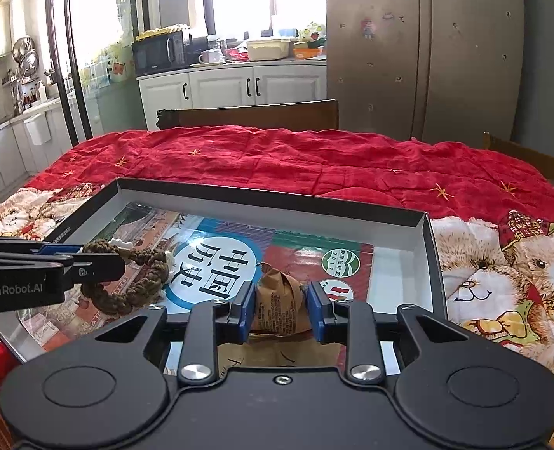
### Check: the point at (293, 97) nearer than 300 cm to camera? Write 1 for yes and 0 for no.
1

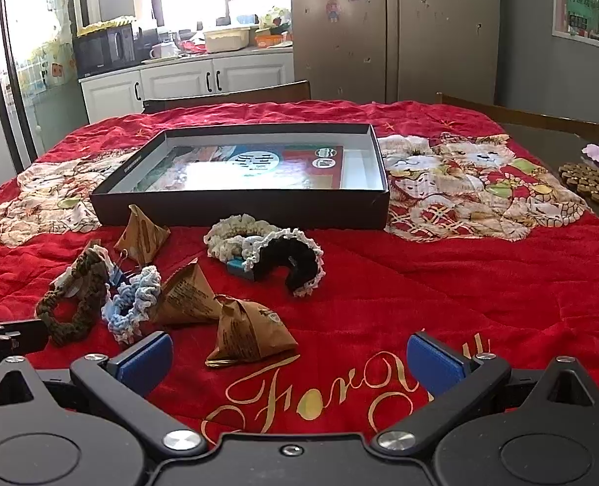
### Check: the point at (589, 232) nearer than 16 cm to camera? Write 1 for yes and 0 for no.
0

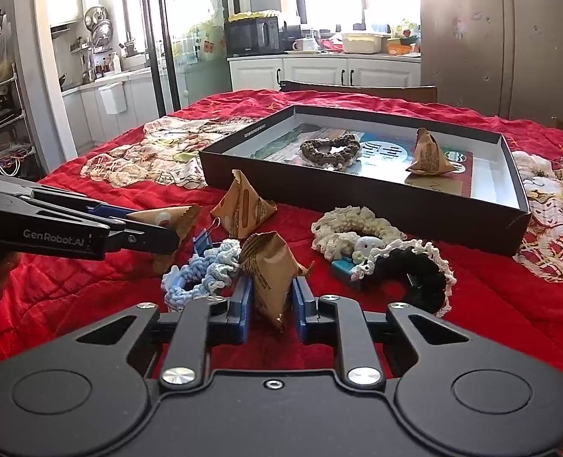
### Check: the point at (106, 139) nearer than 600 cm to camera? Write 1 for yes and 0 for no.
1

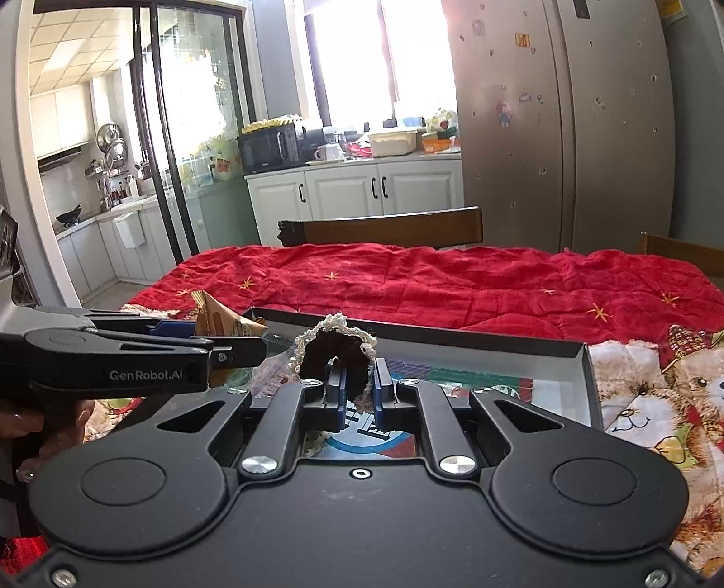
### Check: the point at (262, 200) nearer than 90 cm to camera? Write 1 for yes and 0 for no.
0

